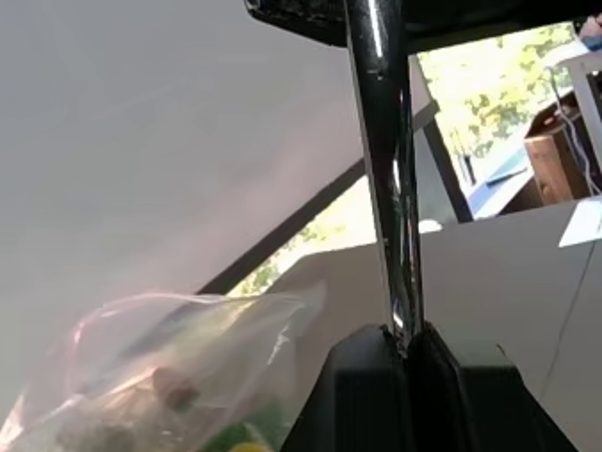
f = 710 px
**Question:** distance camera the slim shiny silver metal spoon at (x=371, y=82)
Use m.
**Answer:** 0.088 m

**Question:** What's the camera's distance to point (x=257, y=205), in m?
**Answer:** 0.991 m

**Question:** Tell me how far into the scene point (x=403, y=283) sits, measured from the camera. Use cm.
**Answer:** 8.8 cm

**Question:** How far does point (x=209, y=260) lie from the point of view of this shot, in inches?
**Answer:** 36.5 in

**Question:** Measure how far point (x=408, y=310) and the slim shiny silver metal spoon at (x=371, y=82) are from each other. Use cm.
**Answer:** 2.9 cm

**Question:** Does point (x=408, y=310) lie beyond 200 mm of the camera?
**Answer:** no

